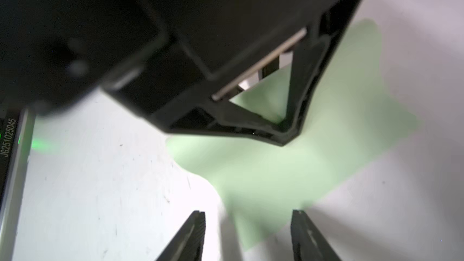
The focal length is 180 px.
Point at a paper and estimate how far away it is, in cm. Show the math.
Position in the image: (292, 163)
Edges: (215, 189), (384, 85)
Span in pixels = √((384 − 215)² + (189 − 85)²) = 198 px
True span ≈ 12.1 cm
Depth = focal length × true span / span in pixels = 180 × 12.1 / 198 = 11.0 cm
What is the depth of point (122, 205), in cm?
13.2
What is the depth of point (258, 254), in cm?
9.8
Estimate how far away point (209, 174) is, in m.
0.12
